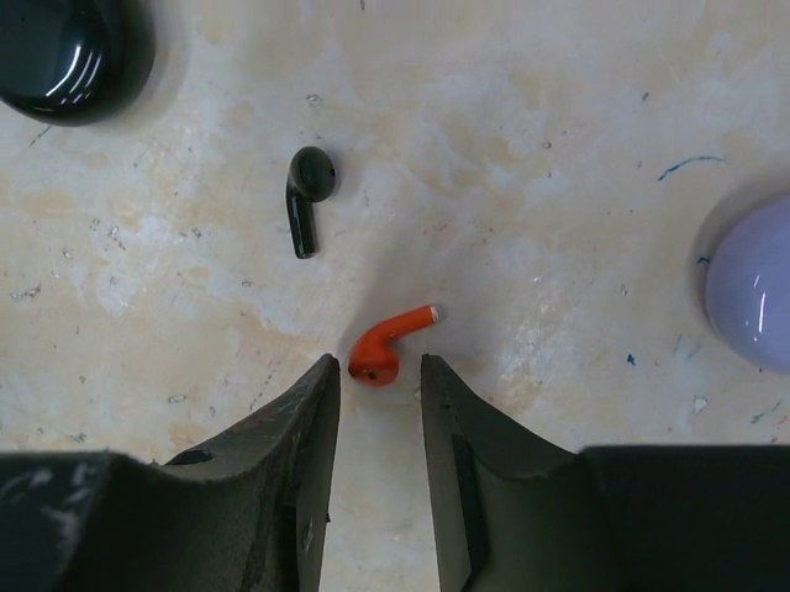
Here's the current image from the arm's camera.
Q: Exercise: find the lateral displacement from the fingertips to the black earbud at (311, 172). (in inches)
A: I need to move sideways to line up with the black earbud at (311, 172), and the move is 0.8 in left.
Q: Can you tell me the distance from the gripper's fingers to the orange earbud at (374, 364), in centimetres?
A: The gap between the jaw tips and the orange earbud at (374, 364) is about 0.4 cm.
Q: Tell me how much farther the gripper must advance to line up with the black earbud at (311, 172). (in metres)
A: Along the gripper's pointing direction, the black earbud at (311, 172) lies ahead of the fingertips by 0.032 m.
